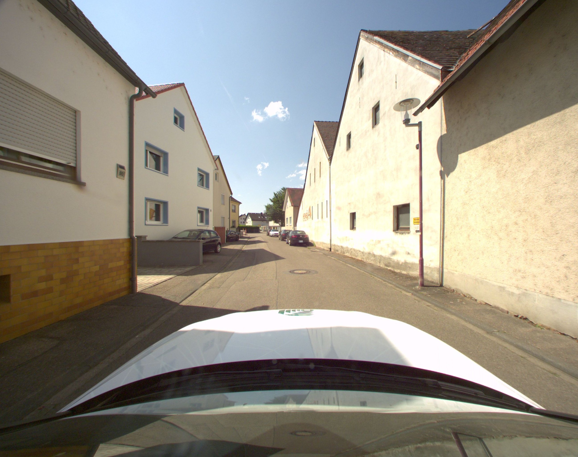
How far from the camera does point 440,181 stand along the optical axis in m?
5.69

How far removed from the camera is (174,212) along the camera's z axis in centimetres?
1323

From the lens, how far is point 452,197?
537 cm

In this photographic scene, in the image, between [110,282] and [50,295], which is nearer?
[50,295]

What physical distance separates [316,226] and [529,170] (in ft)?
49.6

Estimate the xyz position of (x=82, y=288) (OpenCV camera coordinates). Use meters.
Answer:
(-3.79, 1.09, 3.90)

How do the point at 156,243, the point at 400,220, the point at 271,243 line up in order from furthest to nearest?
the point at 271,243, the point at 156,243, the point at 400,220

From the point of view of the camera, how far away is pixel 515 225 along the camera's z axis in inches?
150

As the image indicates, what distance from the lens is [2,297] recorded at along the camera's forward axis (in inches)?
116

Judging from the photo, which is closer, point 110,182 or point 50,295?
point 50,295

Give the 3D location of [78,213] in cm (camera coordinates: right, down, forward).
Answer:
(-384, -25, 388)

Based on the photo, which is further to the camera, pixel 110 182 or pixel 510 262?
pixel 110 182

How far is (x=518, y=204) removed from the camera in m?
3.76

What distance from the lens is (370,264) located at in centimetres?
908

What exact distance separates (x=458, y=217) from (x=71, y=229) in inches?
311

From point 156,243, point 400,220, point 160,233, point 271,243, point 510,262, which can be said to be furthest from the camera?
point 271,243

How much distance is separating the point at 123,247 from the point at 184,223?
994cm

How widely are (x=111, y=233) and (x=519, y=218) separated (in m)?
7.81

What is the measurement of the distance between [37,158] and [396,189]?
29.1 ft

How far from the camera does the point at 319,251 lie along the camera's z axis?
48.6ft

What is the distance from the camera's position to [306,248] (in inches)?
682

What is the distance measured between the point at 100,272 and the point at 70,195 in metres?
1.53

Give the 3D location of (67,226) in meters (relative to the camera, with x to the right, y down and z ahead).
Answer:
(-3.84, -0.01, 3.69)
